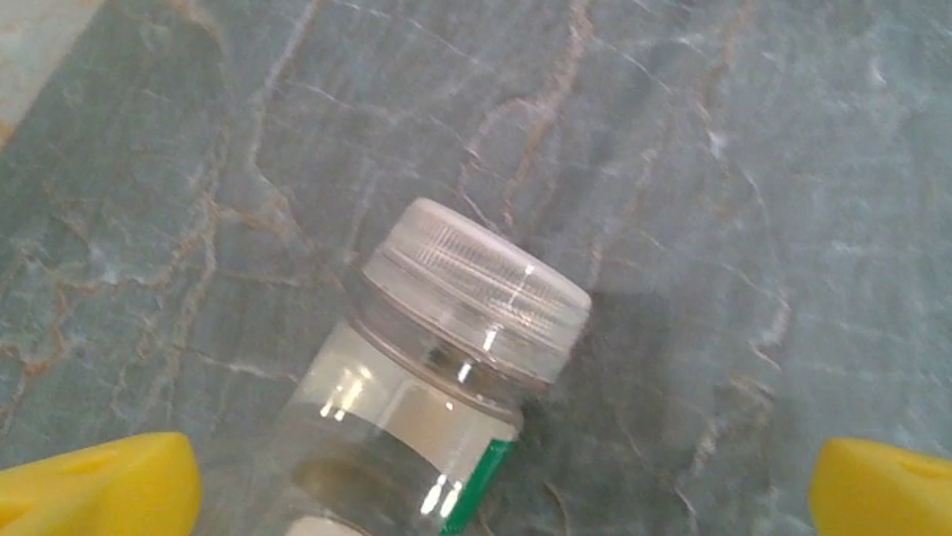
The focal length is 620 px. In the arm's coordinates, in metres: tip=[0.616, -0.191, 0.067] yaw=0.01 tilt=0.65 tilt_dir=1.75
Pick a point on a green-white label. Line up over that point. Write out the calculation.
Green-white label: at (497, 450)
Spot straight below the gripper: (515, 449)
Offset right in the picture ≈ -0.003 m
Offset up in the picture ≈ -0.001 m
Picture right, in the arm's axes = (cos(yaw), sin(yaw)) = (cos(0.01), sin(0.01)) = (1.000, 0.010)
Picture up, in the arm's axes = (-sin(yaw), cos(yaw)) = (-0.010, 1.000)
Move = offset right · picture right + offset up · picture up = -0.003 · (1.000, 0.010) + (-0.001) · (-0.010, 1.000) = (-0.003, -0.001) m
Goal = tip + move = (0.616, -0.191) + (-0.003, -0.001) = (0.613, -0.192) m
Distance to move = √((-0.003)² + (-0.001)²) = 0.003 m
Already lined up (within 0.02 m)? 0.003 < 0.02, so yes
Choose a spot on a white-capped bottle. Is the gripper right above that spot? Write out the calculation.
White-capped bottle: at (336, 517)
Spot straight below the gripper: (515, 449)
Offset right in the picture ≈ -0.024 m
Offset up in the picture ≈ -0.008 m
Picture right, in the arm's axes = (cos(yaw), sin(yaw)) = (cos(0.01), sin(0.01)) = (1.000, 0.010)
Picture up, in the arm's axes = (-sin(yaw), cos(yaw)) = (-0.010, 1.000)
Move = offset right · picture right + offset up · picture up = -0.024 · (1.000, 0.010) + (-0.008) · (-0.010, 1.000) = (-0.024, -0.008) m
Goal = tip + move = (0.616, -0.191) + (-0.024, -0.008) = (0.592, -0.199) m
Distance to move = √((-0.024)² + (-0.008)²) = 0.025 m
Lined up (within 0.02 m)? 0.025 ≥ 0.02, so no
